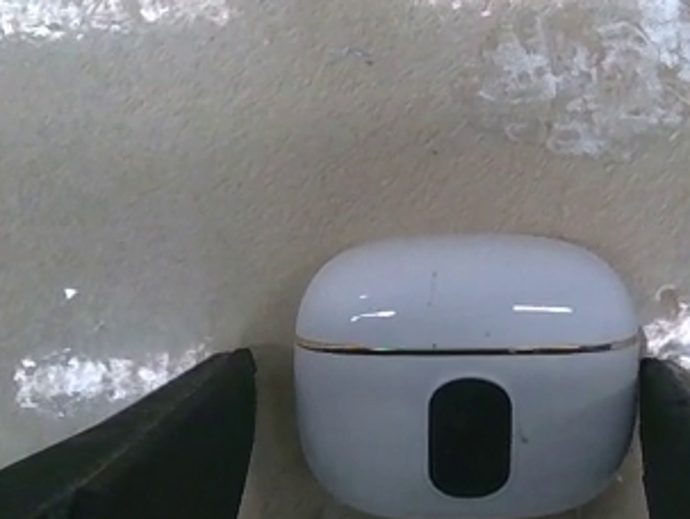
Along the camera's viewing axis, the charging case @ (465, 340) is 12.8 cm out.
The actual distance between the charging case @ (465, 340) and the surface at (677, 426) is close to 3.2 cm.
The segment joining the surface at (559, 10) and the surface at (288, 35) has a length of 4.5 cm.
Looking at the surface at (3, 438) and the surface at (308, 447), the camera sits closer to the surface at (308, 447).
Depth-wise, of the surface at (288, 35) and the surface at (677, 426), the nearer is the surface at (677, 426).
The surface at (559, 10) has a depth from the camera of 14.1 cm.
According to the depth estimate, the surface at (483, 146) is 14.6 cm from the camera.
